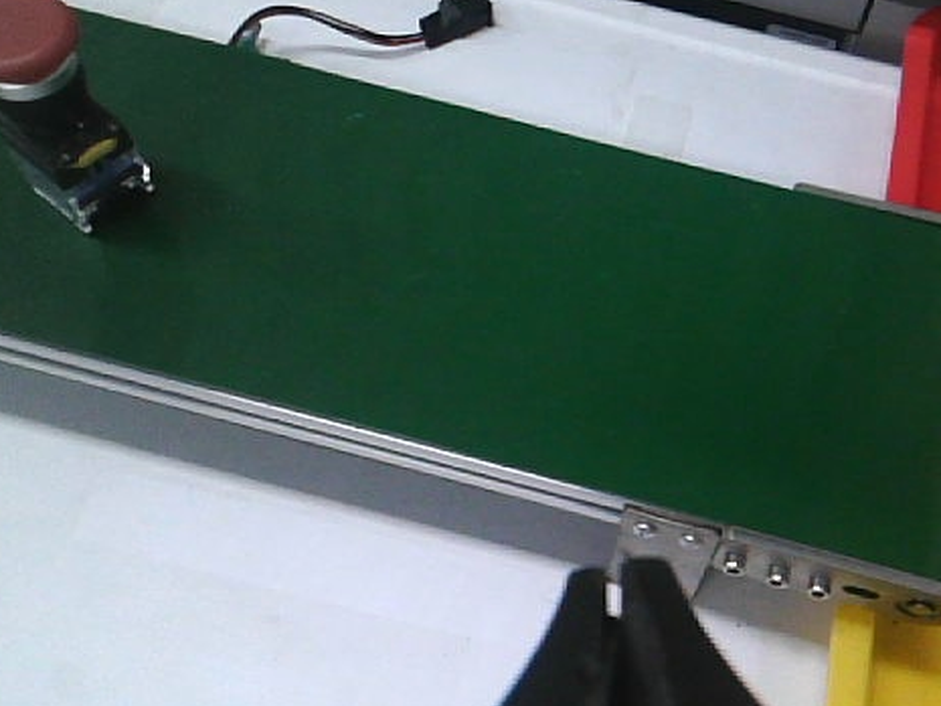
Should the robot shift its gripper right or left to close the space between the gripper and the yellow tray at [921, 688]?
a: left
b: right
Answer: b
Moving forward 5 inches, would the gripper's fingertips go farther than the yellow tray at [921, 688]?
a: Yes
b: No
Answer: b
